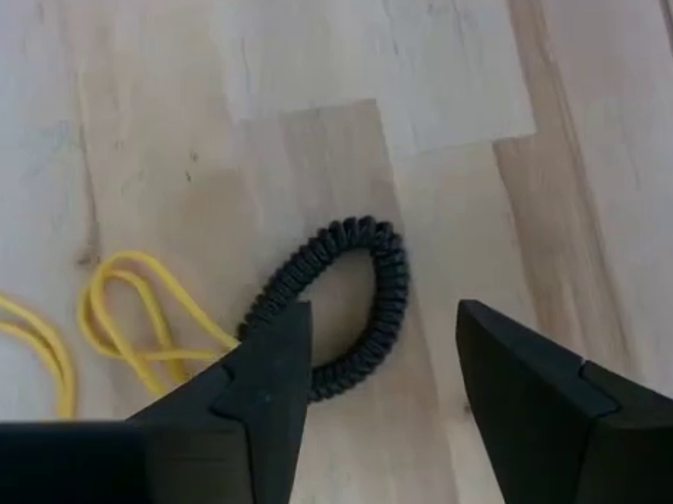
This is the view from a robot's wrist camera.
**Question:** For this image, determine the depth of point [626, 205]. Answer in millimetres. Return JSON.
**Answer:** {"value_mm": 133}

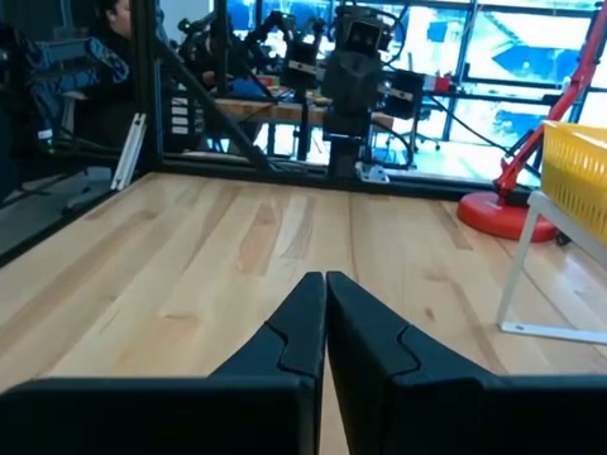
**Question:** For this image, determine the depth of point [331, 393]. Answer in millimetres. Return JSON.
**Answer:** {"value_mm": 308}

